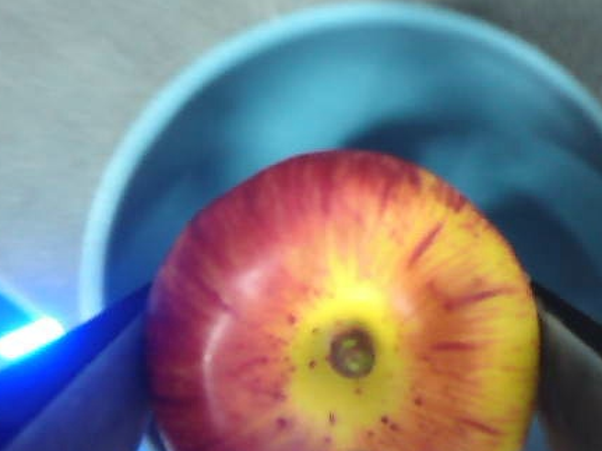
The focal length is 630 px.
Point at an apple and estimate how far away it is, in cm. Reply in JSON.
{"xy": [341, 312], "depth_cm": 9.4}
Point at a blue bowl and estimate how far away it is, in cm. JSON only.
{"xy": [428, 85], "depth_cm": 16.4}
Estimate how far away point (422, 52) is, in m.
0.148
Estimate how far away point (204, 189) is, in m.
0.168
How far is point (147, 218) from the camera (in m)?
0.147
